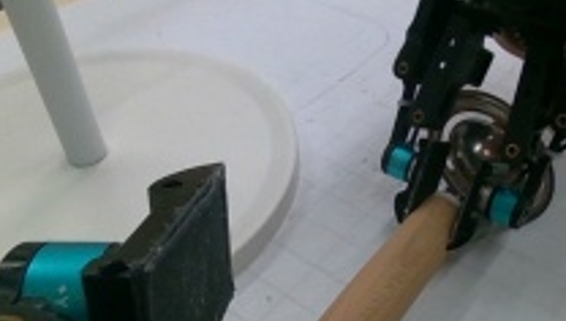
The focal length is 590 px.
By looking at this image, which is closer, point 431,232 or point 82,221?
point 431,232

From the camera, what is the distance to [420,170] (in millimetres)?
247

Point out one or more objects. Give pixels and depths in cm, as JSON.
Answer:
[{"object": "handle", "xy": [363, 311], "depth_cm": 20.5}, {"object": "tall pole", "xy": [28, 25], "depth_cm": 25.2}]

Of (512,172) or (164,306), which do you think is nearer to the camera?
(164,306)

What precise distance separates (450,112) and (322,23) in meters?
0.195

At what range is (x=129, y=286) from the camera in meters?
0.070

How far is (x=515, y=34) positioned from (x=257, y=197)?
0.135 metres

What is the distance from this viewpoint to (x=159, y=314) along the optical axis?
0.245 feet

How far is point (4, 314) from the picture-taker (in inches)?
2.79

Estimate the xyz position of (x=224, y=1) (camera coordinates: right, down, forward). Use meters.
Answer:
(-0.043, -0.121, 0.460)

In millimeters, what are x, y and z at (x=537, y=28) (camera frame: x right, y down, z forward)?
(96, -50, 214)

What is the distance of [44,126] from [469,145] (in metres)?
0.218

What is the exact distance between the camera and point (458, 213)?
0.788ft

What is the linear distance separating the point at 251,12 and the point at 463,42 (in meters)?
0.236

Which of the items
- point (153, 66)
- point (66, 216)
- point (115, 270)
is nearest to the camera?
point (115, 270)

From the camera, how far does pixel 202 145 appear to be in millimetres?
306

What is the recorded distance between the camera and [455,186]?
25.0 cm

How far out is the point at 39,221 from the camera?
27.1 centimetres
